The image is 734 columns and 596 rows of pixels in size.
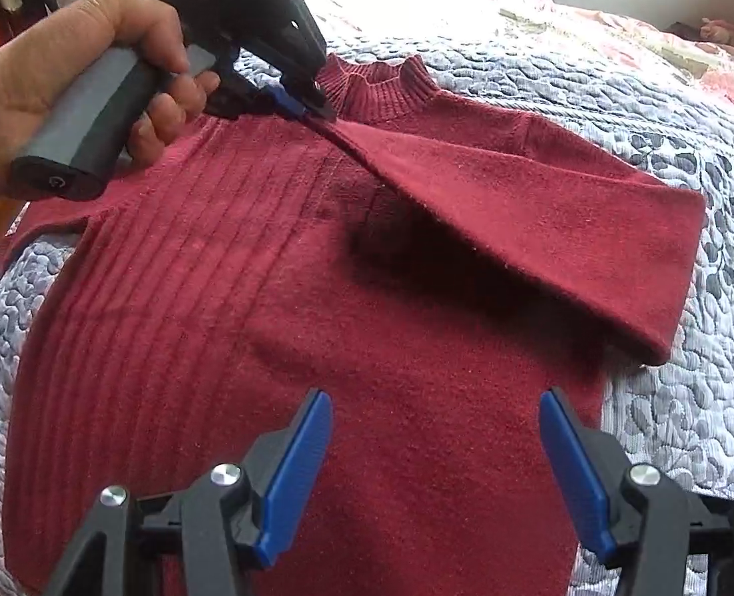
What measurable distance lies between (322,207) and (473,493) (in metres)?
0.250

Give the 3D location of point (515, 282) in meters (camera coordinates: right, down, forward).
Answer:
(0.107, -0.011, 0.283)

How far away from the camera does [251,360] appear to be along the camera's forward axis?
0.279 meters

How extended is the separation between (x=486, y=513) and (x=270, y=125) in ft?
1.320

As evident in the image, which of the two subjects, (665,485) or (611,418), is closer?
(665,485)

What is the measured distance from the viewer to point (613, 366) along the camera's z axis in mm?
248

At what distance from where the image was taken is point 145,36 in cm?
14.3

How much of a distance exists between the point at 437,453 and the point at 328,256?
6.56 inches

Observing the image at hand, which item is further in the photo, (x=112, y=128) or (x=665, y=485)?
(x=112, y=128)

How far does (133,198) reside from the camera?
0.374m

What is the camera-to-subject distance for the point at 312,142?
1.254 feet

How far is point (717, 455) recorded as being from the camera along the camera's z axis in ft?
0.676

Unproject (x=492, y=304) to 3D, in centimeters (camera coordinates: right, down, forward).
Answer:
(8.8, 0.5, 27.8)

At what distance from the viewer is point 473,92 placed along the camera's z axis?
372mm

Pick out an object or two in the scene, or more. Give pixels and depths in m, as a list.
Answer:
- collar (389,88): 0.387 m
- dark red sweater (314,325): 0.287 m
- pink patterned coverlet (732,79): 0.655 m

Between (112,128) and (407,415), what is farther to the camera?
(407,415)

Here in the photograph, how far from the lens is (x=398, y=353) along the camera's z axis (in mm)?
270

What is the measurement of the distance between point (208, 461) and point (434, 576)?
6.44 inches
